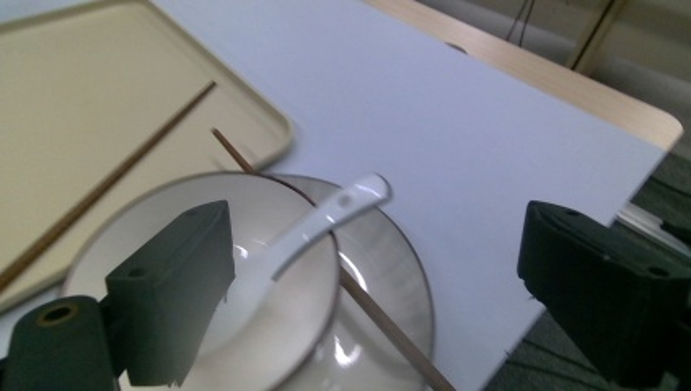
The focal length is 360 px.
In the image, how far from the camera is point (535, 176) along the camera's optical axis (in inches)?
11.32

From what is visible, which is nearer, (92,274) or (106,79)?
(92,274)

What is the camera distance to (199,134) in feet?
1.003

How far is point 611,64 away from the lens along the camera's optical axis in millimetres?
1155

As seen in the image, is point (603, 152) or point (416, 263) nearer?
point (416, 263)

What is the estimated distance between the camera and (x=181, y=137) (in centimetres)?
30.3

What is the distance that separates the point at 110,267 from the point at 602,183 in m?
0.343

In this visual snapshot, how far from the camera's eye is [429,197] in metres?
0.271

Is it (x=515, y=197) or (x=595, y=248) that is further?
(x=515, y=197)

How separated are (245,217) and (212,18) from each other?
0.372m

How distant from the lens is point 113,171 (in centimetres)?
27.8

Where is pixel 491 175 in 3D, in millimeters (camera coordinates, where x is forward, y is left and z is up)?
(288, -119, 16)

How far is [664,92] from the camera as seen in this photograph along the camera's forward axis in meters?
1.086

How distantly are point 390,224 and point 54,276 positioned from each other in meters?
0.208

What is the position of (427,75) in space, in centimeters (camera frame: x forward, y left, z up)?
(37.3, -8.7, 12.6)

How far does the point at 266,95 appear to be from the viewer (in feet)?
1.142

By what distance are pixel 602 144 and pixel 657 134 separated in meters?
0.100

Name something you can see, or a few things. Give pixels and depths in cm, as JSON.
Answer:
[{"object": "bowl", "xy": [261, 325], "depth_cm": 18.6}]
